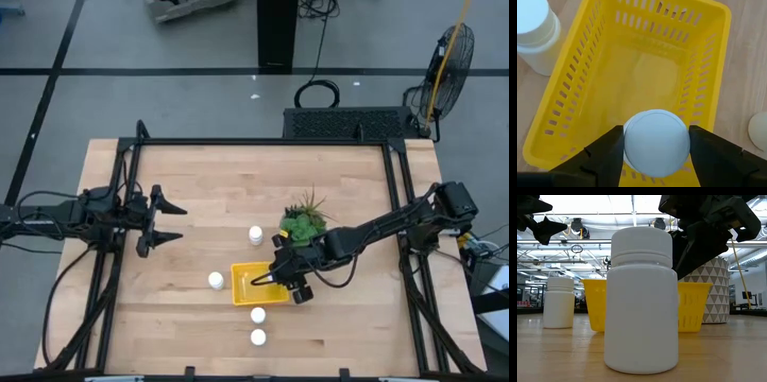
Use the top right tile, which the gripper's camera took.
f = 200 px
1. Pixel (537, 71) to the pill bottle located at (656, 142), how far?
Somewhere around 135 mm.
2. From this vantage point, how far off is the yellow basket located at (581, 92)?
It's 173 mm away.
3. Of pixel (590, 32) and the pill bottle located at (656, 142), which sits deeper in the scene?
My answer is pixel (590, 32).
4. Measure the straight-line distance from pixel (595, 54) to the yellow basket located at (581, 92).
They're about 39 mm apart.
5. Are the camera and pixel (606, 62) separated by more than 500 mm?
no
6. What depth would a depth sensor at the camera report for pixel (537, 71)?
I'd estimate 177 mm.
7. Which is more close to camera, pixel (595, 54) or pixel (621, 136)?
The closer one is pixel (621, 136).
